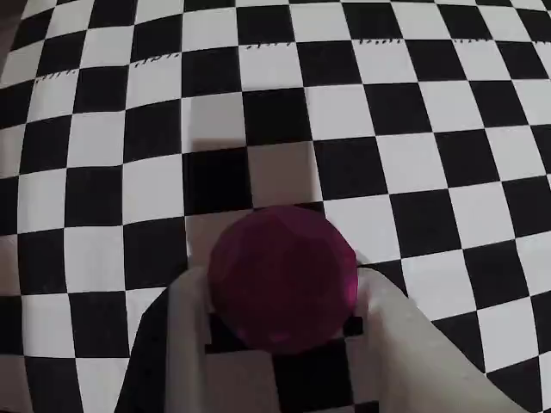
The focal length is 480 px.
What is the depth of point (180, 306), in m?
0.10
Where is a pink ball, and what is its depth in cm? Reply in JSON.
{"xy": [284, 275], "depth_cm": 10.8}
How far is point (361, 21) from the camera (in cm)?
16.6
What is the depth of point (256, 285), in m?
0.11
